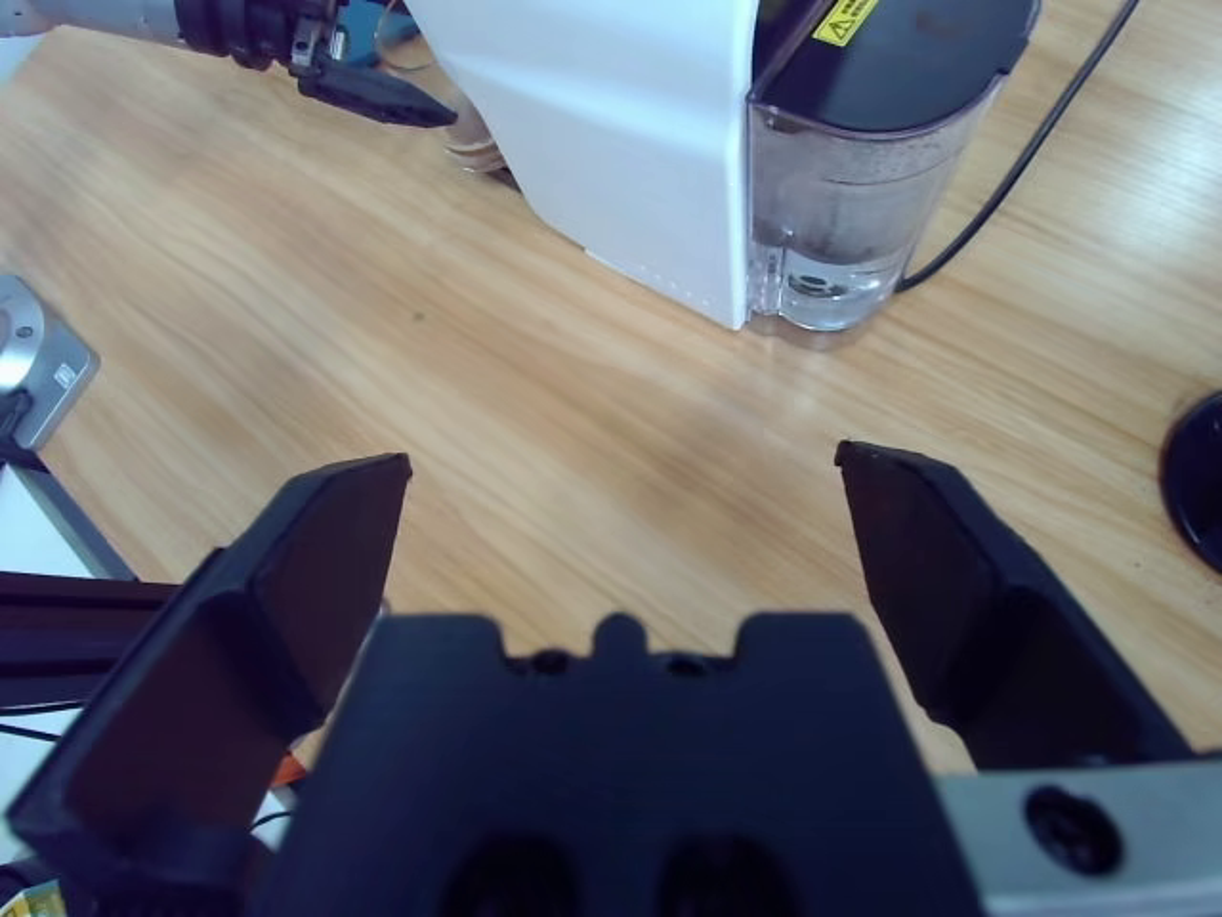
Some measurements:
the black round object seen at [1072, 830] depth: 5 centimetres
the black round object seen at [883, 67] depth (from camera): 19 centimetres
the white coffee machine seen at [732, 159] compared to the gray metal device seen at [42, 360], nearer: the white coffee machine
